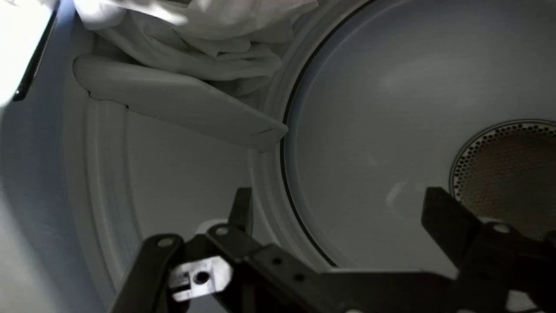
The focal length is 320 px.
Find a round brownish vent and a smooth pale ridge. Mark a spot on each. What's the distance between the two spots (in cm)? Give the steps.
Round brownish vent: at (508, 174), depth ~ 51.9 cm
Smooth pale ridge: at (173, 98), depth ~ 42.3 cm
Offset across the image ~ 52.3 cm
Depth offset = 51.9 - 42.3 = 9.6 cm
Distance = sqrt(offset across the image**2 + depth offset**2) = sqrt(52.3**2 + 9.6**2) = 53.2 cm
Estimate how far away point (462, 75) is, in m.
0.549
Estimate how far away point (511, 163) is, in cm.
51.8
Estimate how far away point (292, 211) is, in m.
0.671
